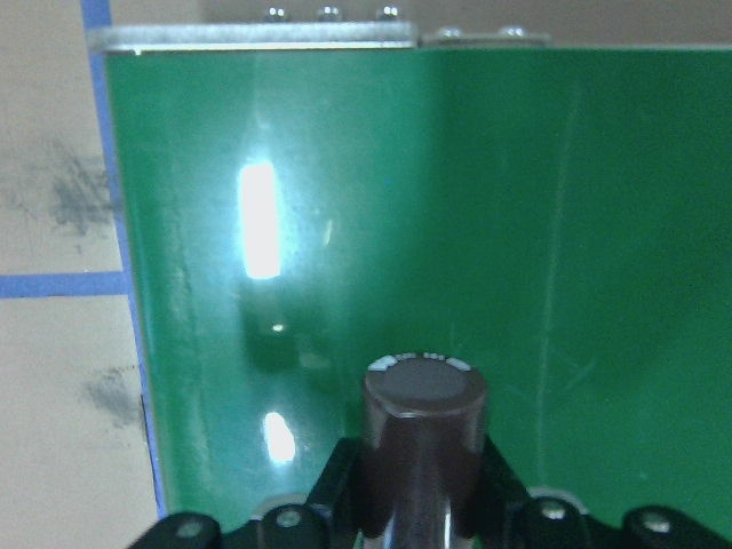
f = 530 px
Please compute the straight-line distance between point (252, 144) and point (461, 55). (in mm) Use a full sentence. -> A string stretched from point (252, 144) to point (461, 55) would measure 58 millimetres.
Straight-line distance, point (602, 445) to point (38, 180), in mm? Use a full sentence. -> Measured point to point, point (602, 445) and point (38, 180) are 226 millimetres apart.
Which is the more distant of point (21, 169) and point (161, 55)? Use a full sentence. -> Of point (21, 169) and point (161, 55), the camera is farther from point (21, 169).
